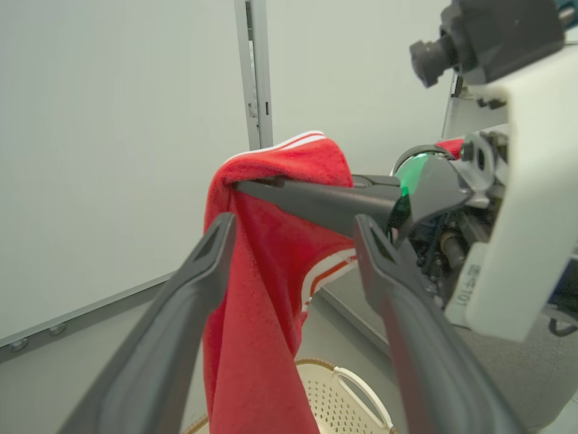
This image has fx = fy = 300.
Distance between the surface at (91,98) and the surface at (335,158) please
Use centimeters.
approx 64.4 centimeters
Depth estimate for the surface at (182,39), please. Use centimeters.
About 63.0 centimeters from the camera.
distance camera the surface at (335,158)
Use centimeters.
13.5 centimeters from the camera.
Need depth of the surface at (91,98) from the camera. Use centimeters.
57.3 centimeters.
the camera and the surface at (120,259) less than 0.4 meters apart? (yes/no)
no
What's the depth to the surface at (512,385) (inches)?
15.6 inches, roughly.
